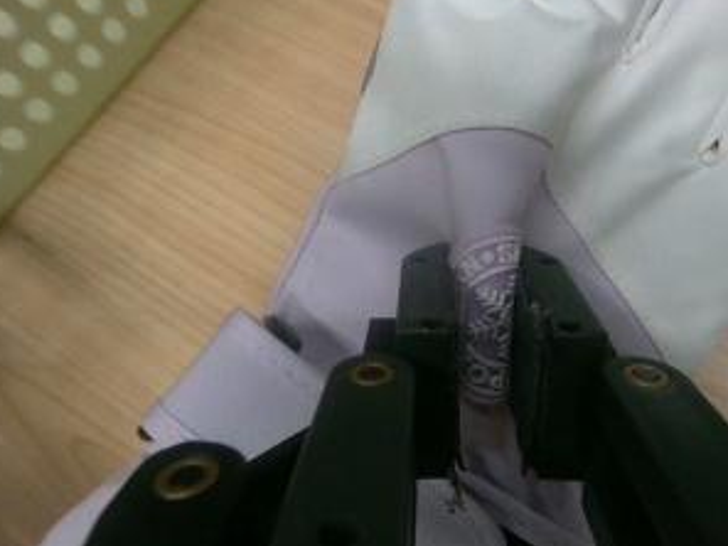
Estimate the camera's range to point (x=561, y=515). 0.088m
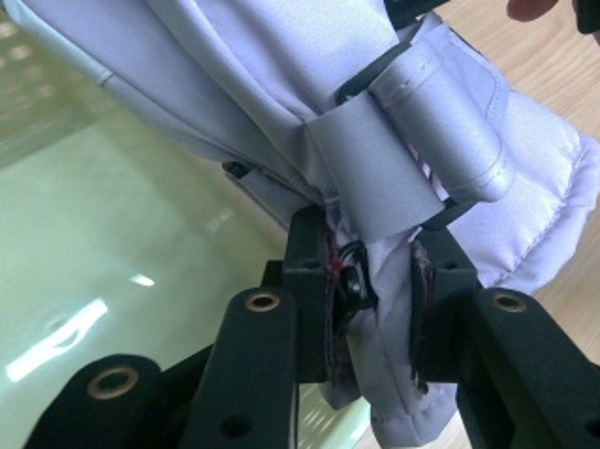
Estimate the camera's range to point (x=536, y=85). 0.370m
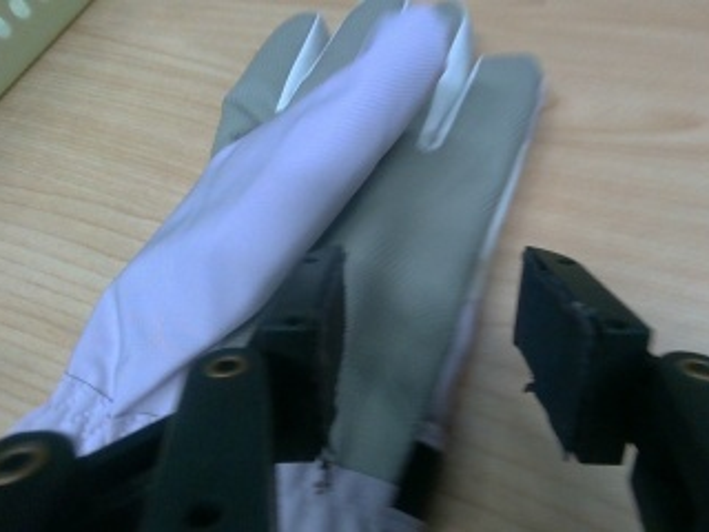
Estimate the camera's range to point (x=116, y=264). 0.183m
